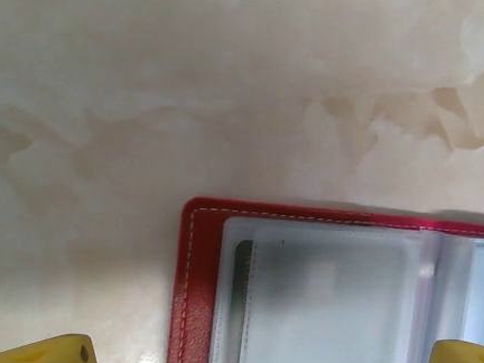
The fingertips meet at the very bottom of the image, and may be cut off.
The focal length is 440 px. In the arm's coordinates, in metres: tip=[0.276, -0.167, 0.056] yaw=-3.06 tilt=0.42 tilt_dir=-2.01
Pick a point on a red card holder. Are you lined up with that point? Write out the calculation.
Red card holder: pixel (205, 216)
Going straight down, the gripper lands at: (232, 299)
Offset right in the image ≈ -0.008 m
Offset up in the image ≈ 0.026 m
Image right, in the arm's axes = (cos(yaw), sin(yaw)) = (cos(-3.06), sin(-3.06)) = (-0.997, -0.082)
Image up, in the arm's axes = (-sin(yaw), cos(yaw)) = (0.082, -0.997)
Move = offset right × image right + offset up × image up = -0.008 × (-0.997, -0.082) + 0.026 × (0.082, -0.997) = (0.010, -0.025) m
New position = tip + move = (0.276, -0.167) + (0.010, -0.025) = (0.286, -0.192) m
Length of the move = √(0.010² + (-0.025)²) = 0.027 m
Lined up (within 0.02 m)? 0.027 ≥ 0.02, so no
